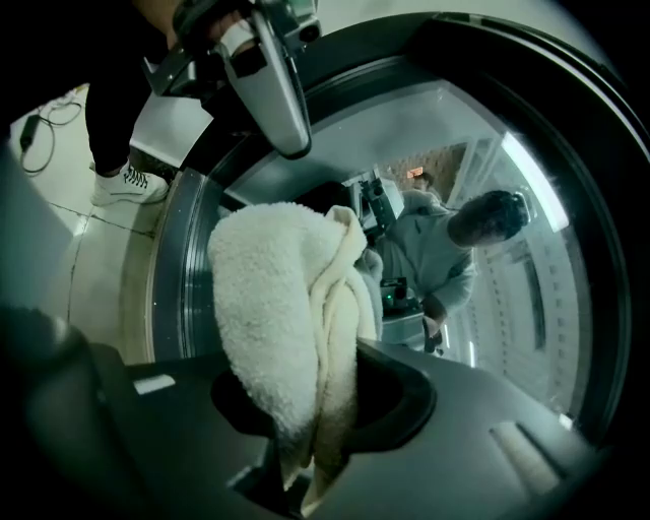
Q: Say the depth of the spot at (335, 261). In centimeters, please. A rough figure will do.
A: 8 centimeters
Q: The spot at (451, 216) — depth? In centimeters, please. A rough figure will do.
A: 41 centimeters
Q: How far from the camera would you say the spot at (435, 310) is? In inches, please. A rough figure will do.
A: 15 inches
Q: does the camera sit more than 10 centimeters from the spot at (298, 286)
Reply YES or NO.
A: NO
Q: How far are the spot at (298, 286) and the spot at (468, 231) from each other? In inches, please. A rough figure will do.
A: 20 inches
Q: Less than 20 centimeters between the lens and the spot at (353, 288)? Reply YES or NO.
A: YES
